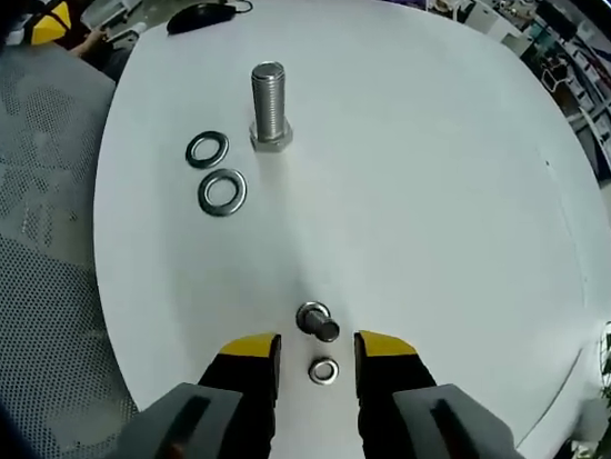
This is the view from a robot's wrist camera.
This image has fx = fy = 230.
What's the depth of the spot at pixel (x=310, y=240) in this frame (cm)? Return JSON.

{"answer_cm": 16}

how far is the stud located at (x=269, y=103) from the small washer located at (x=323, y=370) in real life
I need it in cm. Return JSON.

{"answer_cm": 18}

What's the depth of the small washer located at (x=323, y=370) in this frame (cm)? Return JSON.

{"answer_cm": 14}

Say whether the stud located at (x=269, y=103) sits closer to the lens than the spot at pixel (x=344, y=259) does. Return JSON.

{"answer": true}

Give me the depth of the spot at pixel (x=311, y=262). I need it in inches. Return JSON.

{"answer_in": 6}

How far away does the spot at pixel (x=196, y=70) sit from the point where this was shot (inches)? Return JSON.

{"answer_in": 8}

